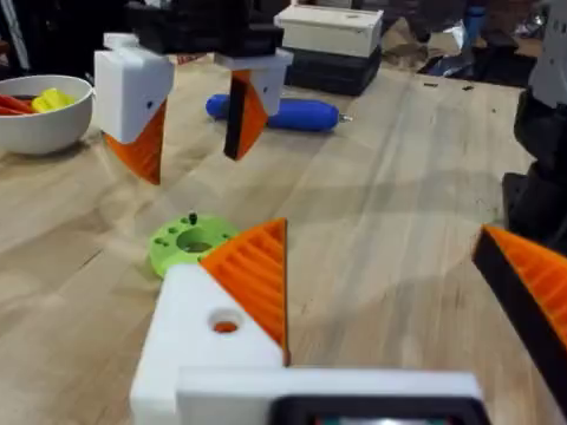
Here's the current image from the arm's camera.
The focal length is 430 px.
depth of the surface at (193, 73)
(Unit: centimeters) A rough figure will do. Format: JSON

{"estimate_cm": 87}

depth of the surface at (473, 314)
(Unit: centimeters) A rough figure will do. Format: JSON

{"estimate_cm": 37}

depth of the surface at (334, 195)
(Unit: centimeters) A rough figure will do. Format: JSON

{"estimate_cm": 52}

depth of the surface at (334, 204)
(Unit: centimeters) A rough figure will do. Format: JSON

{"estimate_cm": 50}

depth of the surface at (97, 235)
(Unit: centimeters) A rough figure will do. Format: JSON

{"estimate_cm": 44}

depth of the surface at (137, 51)
(Unit: centimeters) A rough figure will do. Format: JSON

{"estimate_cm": 29}

